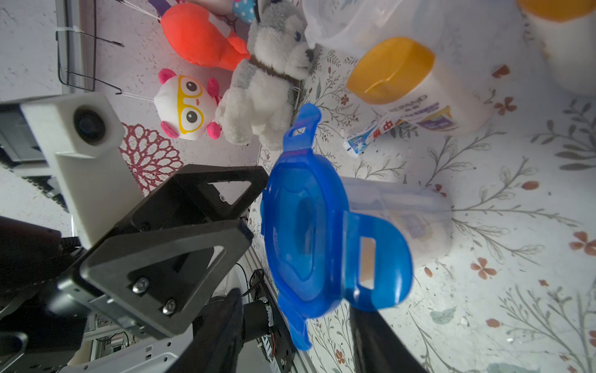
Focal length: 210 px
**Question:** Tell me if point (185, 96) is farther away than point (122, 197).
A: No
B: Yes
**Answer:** B

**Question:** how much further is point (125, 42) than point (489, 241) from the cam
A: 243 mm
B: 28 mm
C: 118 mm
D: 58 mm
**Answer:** A

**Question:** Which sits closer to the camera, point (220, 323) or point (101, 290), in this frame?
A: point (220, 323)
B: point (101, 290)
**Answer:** A

